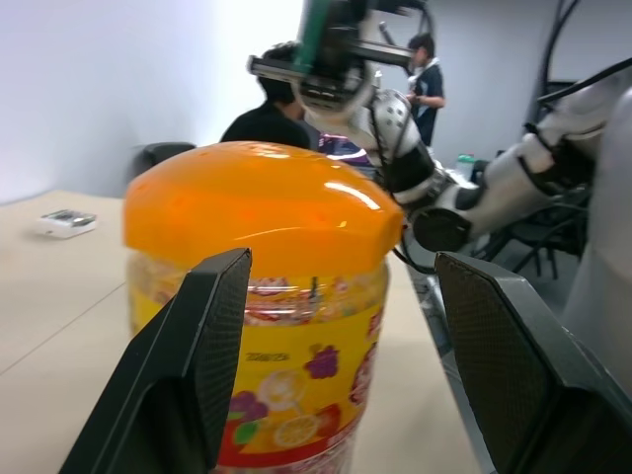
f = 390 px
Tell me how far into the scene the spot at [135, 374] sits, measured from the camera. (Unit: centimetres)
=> 6 centimetres
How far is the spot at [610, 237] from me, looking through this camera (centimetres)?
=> 31 centimetres
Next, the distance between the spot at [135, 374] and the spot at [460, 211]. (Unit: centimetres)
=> 40 centimetres
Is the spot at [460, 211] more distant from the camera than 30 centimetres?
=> yes
